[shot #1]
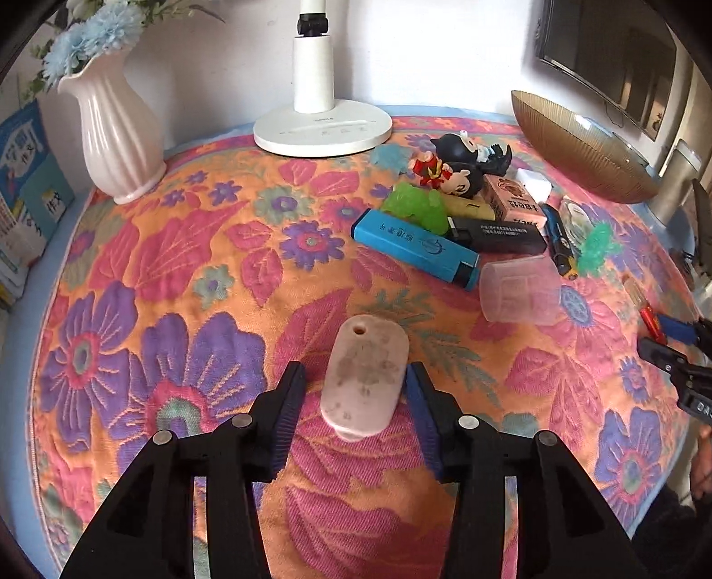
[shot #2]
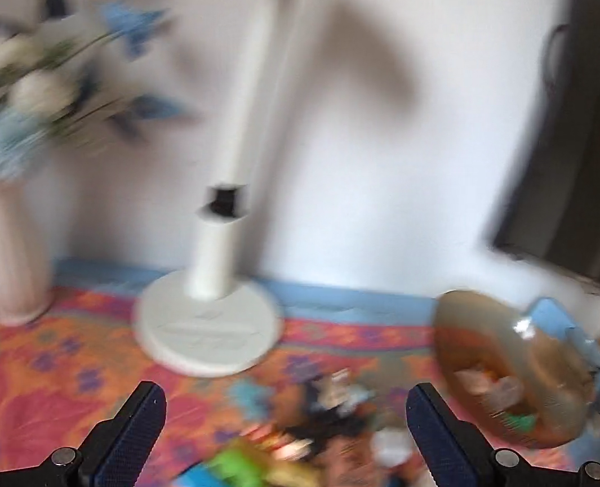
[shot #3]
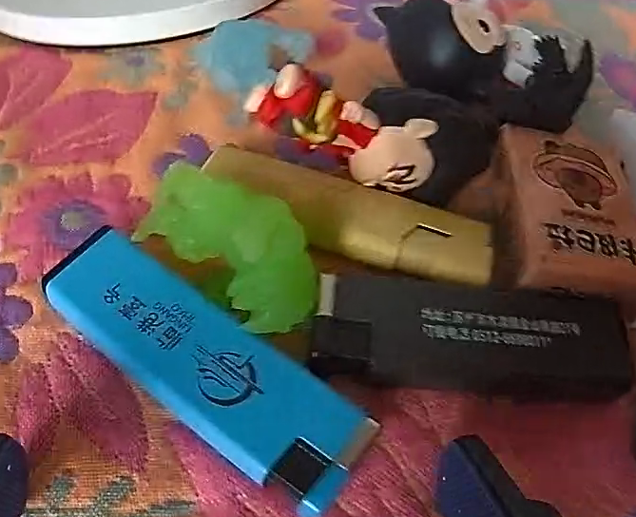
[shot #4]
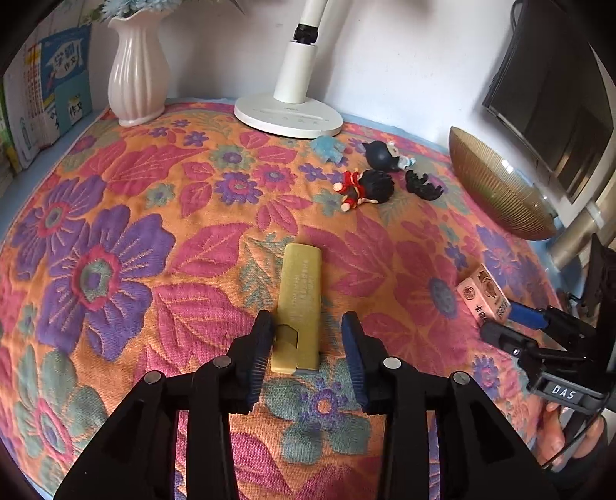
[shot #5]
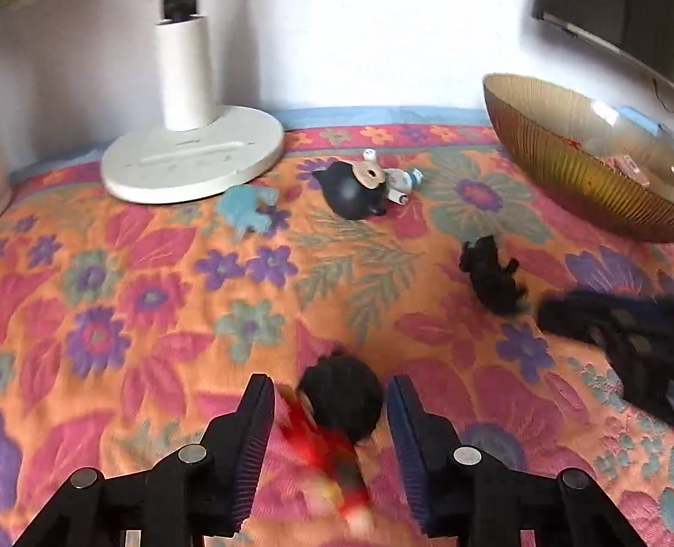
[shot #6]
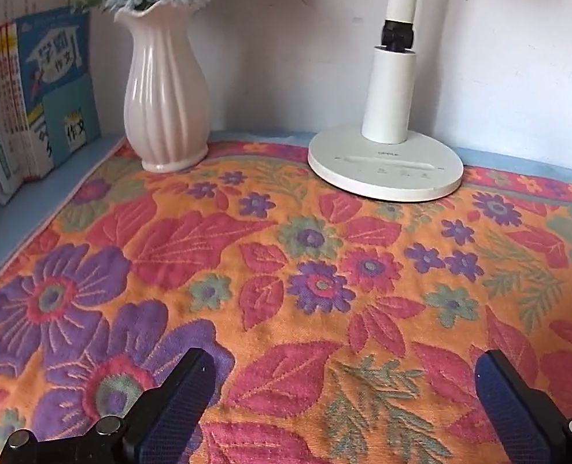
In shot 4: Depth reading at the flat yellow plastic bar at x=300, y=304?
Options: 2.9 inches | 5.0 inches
5.0 inches
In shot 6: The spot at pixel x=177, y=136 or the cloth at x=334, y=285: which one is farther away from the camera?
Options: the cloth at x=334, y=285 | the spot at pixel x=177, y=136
the spot at pixel x=177, y=136
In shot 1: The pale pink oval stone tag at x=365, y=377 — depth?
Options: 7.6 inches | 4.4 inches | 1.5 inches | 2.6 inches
4.4 inches
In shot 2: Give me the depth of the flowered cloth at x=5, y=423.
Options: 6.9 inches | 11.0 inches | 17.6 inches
6.9 inches
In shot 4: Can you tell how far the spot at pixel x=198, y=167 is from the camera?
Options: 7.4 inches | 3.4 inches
7.4 inches
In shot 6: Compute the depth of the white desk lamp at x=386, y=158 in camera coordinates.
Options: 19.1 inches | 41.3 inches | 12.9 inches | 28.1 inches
12.9 inches
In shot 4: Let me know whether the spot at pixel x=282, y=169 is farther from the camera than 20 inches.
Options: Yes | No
No
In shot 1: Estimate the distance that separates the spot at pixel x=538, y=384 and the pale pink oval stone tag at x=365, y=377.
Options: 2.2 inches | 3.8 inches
3.8 inches
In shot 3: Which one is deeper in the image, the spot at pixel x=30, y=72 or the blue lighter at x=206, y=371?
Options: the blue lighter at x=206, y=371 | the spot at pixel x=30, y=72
the spot at pixel x=30, y=72
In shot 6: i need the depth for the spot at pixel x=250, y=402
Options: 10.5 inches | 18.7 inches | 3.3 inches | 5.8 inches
5.8 inches
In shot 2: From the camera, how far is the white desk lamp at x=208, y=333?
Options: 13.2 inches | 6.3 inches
13.2 inches
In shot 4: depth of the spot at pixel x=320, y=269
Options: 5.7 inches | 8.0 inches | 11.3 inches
5.7 inches
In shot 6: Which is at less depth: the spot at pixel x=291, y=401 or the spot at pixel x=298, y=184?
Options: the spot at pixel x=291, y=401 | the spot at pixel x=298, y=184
the spot at pixel x=291, y=401
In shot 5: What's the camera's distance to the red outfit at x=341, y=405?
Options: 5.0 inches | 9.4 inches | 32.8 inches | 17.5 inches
5.0 inches
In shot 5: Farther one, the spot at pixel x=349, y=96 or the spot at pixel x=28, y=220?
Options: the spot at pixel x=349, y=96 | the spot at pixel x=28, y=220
the spot at pixel x=349, y=96
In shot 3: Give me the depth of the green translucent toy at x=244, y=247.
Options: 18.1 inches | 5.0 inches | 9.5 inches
5.0 inches
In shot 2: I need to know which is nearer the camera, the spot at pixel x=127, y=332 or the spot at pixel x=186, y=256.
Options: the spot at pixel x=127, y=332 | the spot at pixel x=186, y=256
the spot at pixel x=127, y=332
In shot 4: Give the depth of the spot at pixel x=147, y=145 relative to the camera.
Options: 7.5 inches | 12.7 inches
7.5 inches
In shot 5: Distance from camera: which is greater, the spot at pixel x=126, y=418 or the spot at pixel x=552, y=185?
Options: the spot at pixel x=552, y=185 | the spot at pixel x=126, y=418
the spot at pixel x=552, y=185
